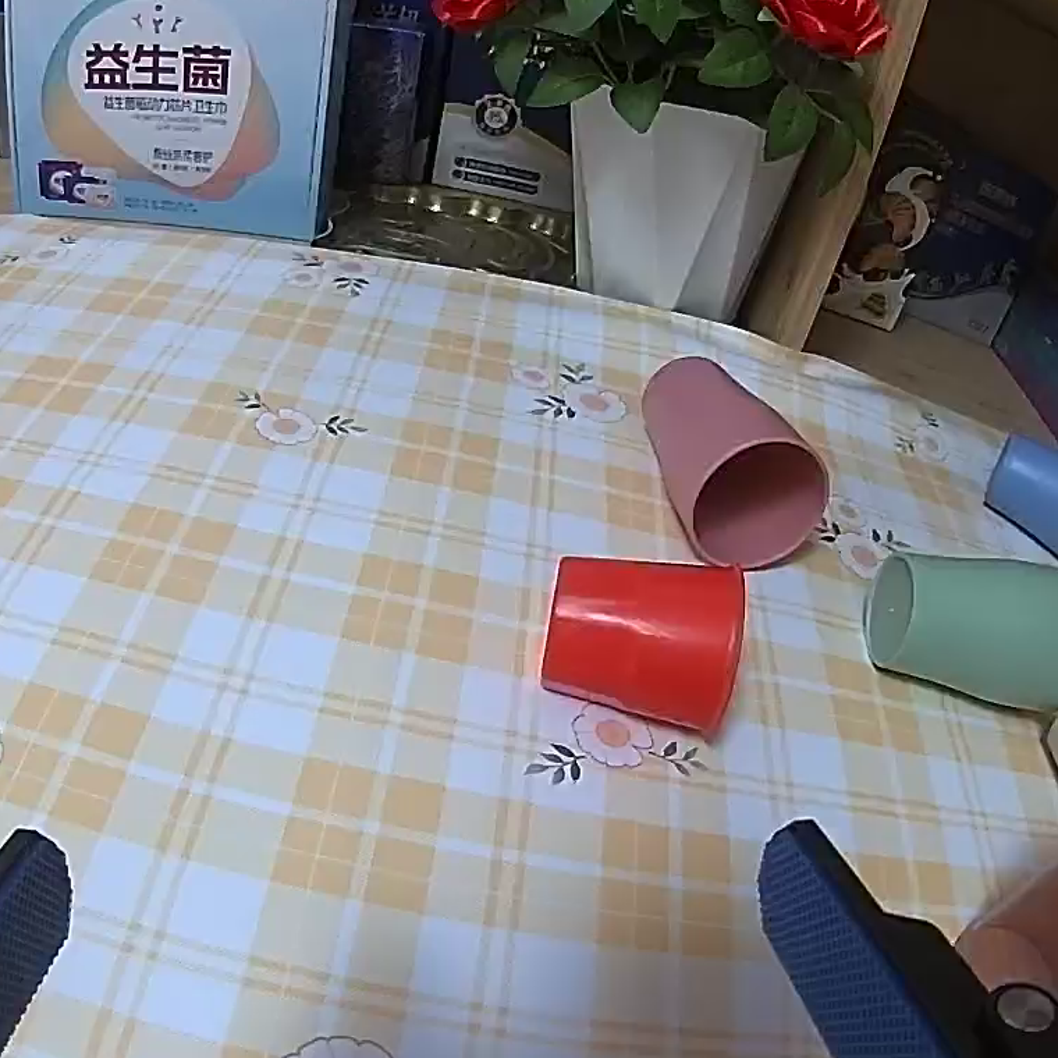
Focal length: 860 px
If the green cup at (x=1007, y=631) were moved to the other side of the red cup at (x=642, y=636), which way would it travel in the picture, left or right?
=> left
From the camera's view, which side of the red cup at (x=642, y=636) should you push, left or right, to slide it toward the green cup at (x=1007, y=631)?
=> left
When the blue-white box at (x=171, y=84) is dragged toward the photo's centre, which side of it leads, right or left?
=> right
